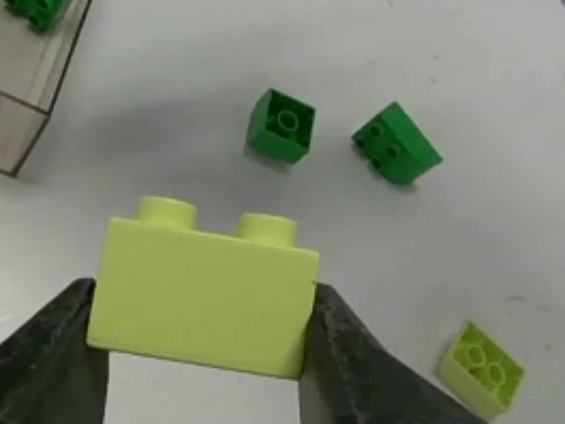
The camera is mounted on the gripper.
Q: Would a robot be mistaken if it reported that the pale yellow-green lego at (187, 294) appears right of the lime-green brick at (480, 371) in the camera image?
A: yes
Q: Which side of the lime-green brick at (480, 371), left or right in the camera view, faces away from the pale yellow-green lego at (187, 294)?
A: right
